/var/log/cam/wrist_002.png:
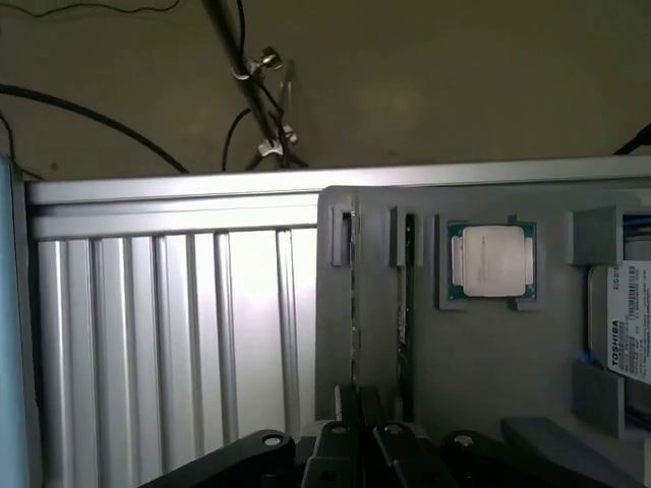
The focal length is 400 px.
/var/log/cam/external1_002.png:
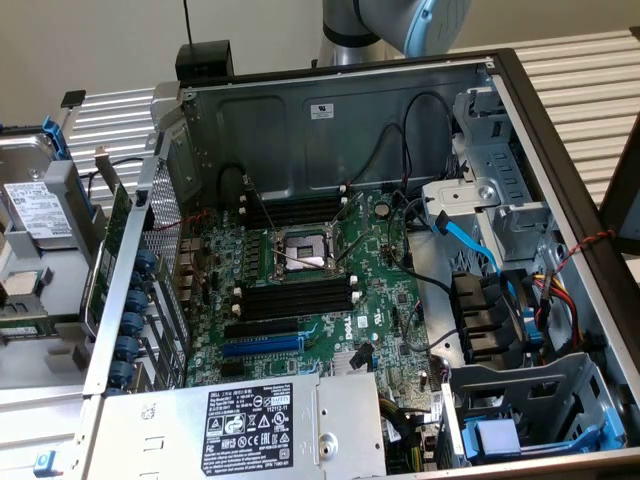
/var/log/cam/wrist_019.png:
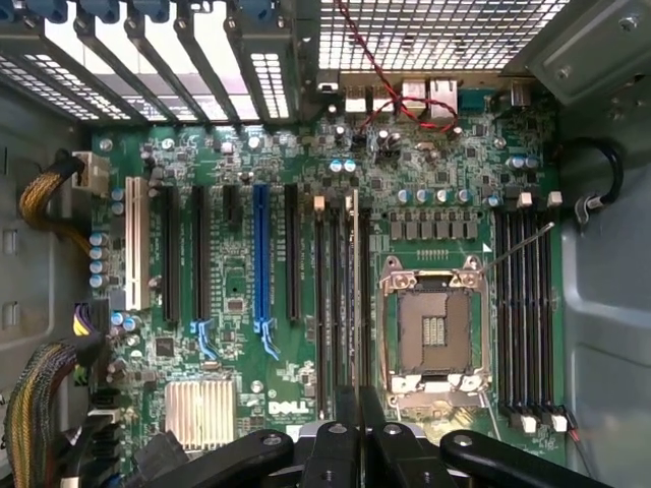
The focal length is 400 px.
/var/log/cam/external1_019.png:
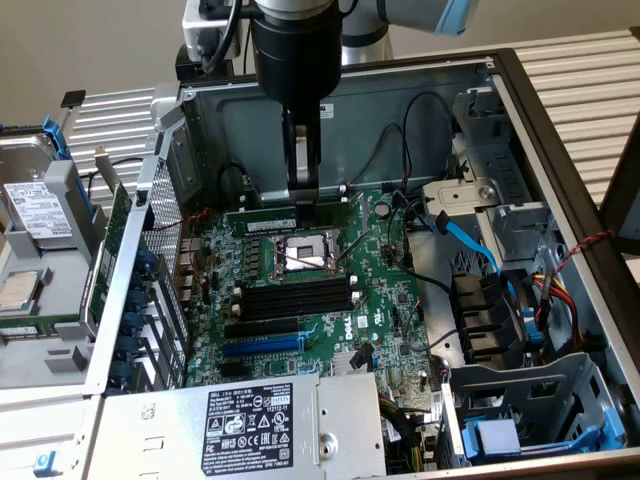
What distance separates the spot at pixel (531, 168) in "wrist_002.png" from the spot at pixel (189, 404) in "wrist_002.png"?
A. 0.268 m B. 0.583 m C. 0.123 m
A. 0.268 m
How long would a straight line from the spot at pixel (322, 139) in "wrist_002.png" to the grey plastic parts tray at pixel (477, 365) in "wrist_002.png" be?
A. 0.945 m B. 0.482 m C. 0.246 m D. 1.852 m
A. 0.945 m
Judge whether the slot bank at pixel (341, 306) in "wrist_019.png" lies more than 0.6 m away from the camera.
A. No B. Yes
A. No
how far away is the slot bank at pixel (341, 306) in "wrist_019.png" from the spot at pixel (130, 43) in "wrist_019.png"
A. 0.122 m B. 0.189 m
B. 0.189 m
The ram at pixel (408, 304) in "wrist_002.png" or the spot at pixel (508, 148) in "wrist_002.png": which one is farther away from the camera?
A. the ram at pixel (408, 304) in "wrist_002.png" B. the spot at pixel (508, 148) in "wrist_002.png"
B. the spot at pixel (508, 148) in "wrist_002.png"
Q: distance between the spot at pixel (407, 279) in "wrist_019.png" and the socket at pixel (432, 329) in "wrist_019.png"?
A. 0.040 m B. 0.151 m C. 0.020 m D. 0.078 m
A. 0.040 m
